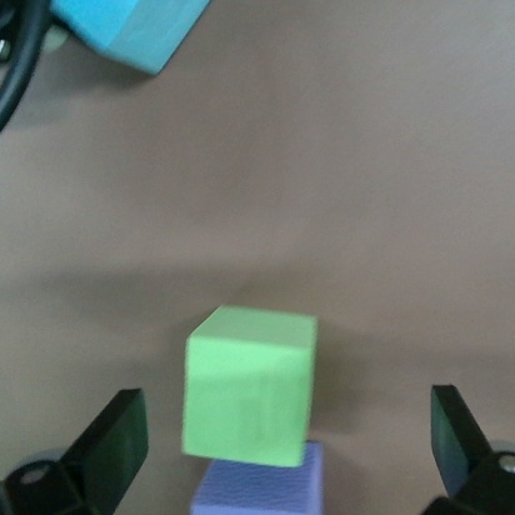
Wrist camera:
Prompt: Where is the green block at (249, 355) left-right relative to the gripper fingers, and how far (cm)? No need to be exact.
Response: That's 2 cm left.

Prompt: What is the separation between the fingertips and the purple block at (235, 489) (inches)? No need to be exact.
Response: 4 in, roughly.

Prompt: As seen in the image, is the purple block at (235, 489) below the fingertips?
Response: Yes.

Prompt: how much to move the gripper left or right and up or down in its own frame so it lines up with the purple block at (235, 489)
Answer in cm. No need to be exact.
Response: Shift 3 cm left and 8 cm down.

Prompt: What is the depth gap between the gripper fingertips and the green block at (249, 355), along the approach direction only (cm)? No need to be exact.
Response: Looks like 5 cm.

